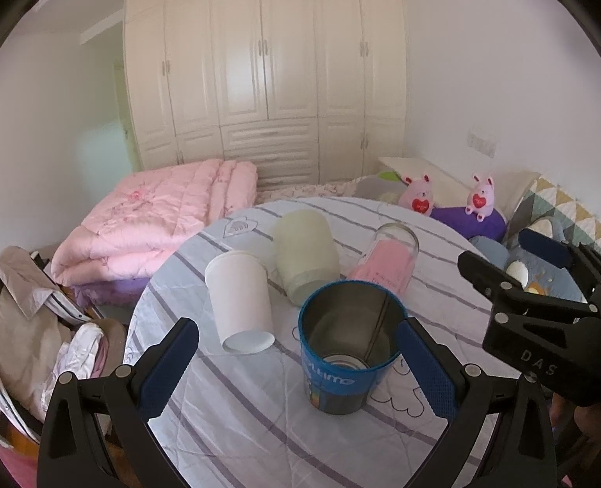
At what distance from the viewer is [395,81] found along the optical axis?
156.9cm

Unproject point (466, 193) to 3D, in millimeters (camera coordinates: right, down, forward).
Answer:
(948, -292, 1116)

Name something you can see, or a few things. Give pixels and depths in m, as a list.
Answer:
- folded pink quilt (153, 220): 0.790 m
- blue metal tin (346, 345): 0.203 m
- white paper cup (241, 302): 0.216 m
- frosted pale-green plastic cup (305, 255): 0.260 m
- round table (263, 423): 0.161 m

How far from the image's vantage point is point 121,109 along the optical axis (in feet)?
7.121

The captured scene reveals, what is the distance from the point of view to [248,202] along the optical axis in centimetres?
110.3

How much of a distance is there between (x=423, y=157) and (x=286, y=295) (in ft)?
5.996

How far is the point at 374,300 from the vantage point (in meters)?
0.153

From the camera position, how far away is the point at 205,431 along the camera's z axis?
5.84 inches

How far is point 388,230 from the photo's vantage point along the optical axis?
0.952ft

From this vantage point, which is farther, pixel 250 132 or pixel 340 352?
pixel 250 132

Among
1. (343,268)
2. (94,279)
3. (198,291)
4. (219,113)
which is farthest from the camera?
(219,113)

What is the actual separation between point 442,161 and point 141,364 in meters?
1.818

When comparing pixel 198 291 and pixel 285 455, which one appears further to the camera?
pixel 198 291

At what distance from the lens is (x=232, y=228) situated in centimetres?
41.3

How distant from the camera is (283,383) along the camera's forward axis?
0.635 feet

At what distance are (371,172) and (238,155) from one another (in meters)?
1.165

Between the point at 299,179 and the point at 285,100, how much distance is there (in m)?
0.694

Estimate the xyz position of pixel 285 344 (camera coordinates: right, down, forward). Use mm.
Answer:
(-15, 102, 231)
